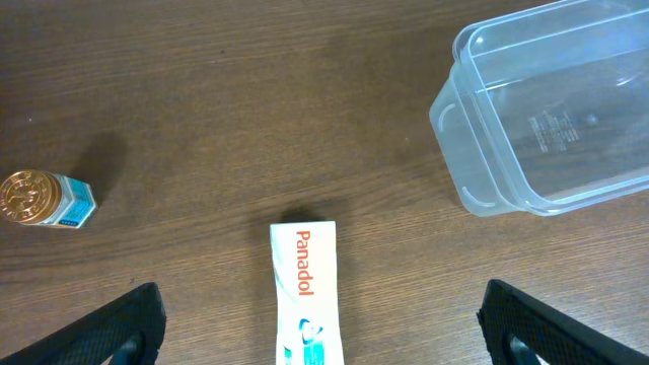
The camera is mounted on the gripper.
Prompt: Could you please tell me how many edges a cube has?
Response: Twelve edges

Prompt: Which has the larger distance to the camera, the white Panadol box seen at 304,294 or the surface at 307,59? Reply in plain English.
Response: I'd go with the surface at 307,59.

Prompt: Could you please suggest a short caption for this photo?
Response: Items on a dark wooden table

Prompt: How far into the scene is the surface at 626,270, counting from the camera? No need to be exact. Reply in plain English.
Response: 277 mm from the camera.

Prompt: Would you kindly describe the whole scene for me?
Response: A dark wood-grain surface holds a clear plastic container at the upper right, a small gold-capped item with a blue label at the left, and a white Panadol box near the bottom centre. Dark gripper fingers reach in from the two lower corners.

Prompt: So how much further back is the surface at 117,210 than the gold lid seen at 41,198, then? No need to be exact. Reply in plain English.
Response: 50 mm farther.

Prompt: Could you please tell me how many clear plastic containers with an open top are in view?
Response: There is one open clear plastic container.

